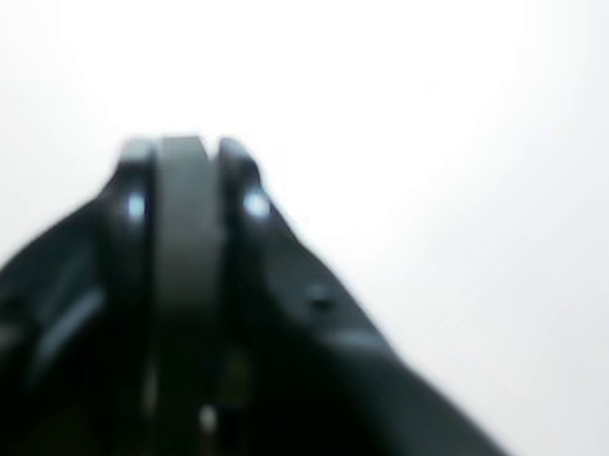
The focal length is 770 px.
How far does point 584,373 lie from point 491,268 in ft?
0.11

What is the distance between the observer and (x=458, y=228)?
8.21 inches

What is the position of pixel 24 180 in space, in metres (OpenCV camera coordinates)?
(-0.075, -0.013, 0.197)

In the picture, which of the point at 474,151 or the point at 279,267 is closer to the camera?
the point at 279,267

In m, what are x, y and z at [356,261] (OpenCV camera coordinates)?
(0.012, 0.009, 0.201)

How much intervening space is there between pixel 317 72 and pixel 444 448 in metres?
0.16

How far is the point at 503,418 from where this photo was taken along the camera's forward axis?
0.19 metres

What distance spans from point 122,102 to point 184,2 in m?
0.04

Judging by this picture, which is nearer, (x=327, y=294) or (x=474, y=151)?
(x=327, y=294)

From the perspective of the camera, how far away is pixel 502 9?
0.23 m

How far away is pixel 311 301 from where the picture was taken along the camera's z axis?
86 mm

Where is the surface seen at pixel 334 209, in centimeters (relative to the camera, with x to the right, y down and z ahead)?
(0.7, -0.5, 20.5)

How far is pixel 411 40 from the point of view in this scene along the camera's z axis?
0.737 ft

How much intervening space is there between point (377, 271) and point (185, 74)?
7.5cm

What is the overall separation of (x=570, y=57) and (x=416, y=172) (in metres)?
0.06

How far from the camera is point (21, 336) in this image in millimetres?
75

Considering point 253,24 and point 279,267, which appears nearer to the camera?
point 279,267

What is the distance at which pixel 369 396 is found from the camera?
73 millimetres

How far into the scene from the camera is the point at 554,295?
20.6 centimetres

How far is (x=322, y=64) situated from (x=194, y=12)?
4.0 centimetres

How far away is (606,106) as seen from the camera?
0.23 m
